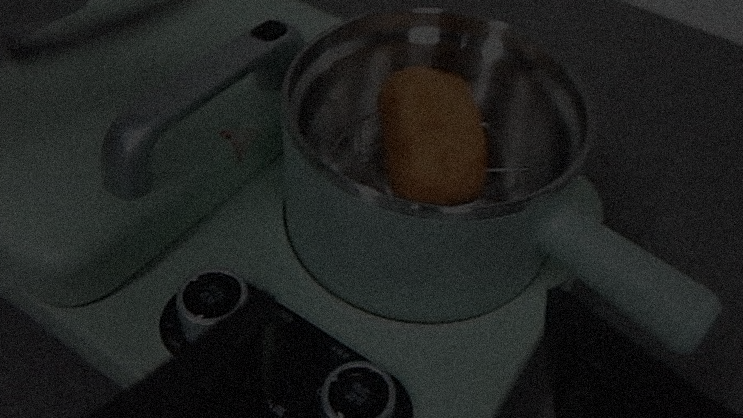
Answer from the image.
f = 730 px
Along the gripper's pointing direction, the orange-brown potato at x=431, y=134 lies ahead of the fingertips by 0.230 meters.
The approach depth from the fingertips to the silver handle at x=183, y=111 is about 0.243 meters.
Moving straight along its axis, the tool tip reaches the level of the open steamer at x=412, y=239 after 0.189 meters.
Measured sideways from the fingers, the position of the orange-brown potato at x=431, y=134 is 0.011 meters right.
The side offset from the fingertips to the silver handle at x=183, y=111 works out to 0.112 meters left.
